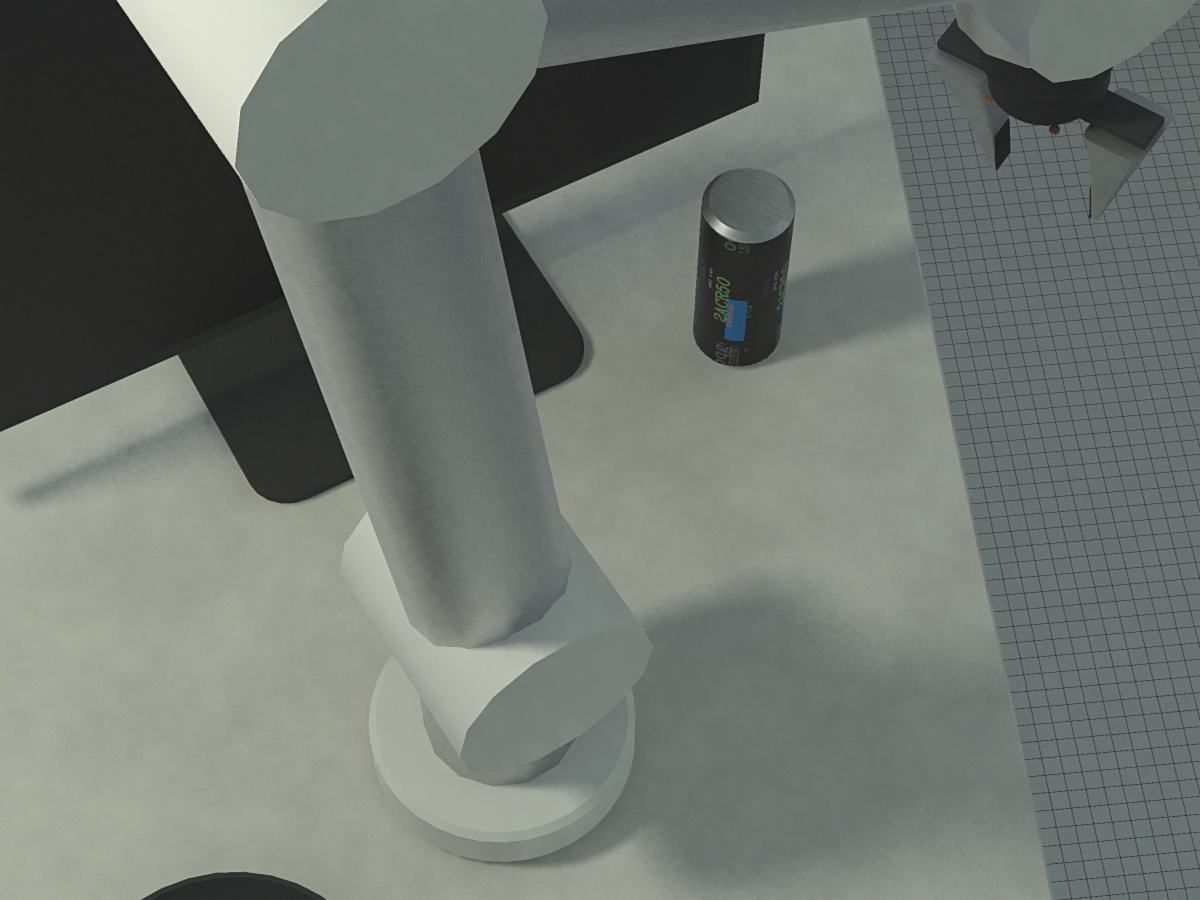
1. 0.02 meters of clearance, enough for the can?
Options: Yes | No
No
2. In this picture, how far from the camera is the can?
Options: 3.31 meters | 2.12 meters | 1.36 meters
1.36 meters
